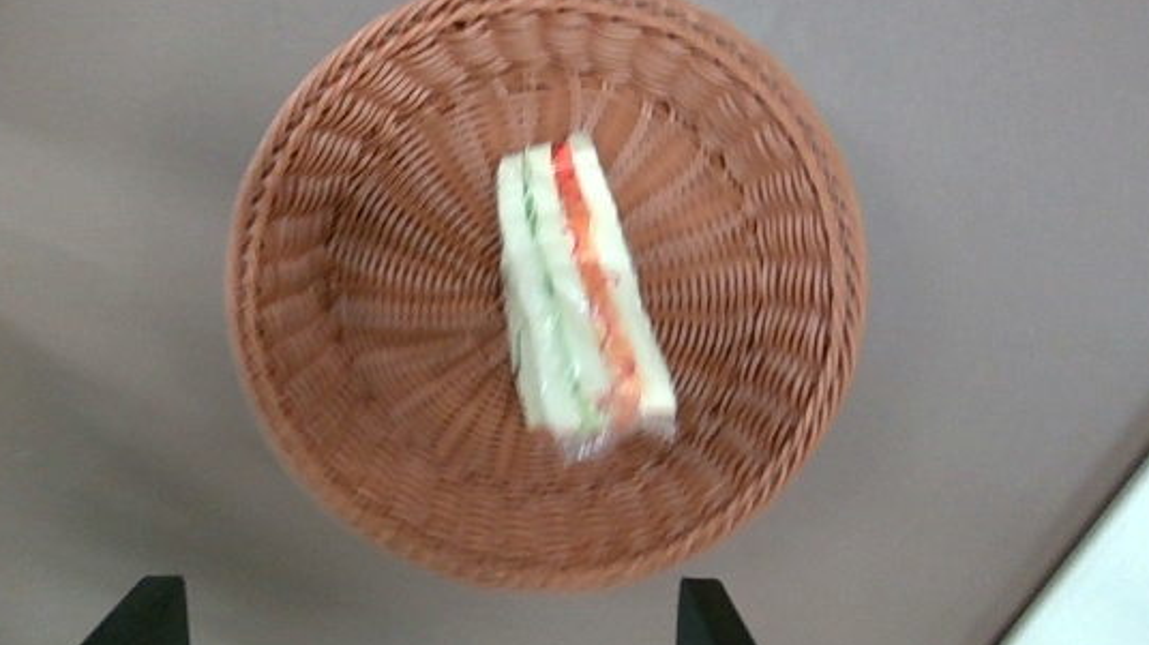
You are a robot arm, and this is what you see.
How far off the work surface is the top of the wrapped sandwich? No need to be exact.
Its top is 13 centimetres up.
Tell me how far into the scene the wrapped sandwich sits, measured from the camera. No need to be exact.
The camera is 32 centimetres from the wrapped sandwich.
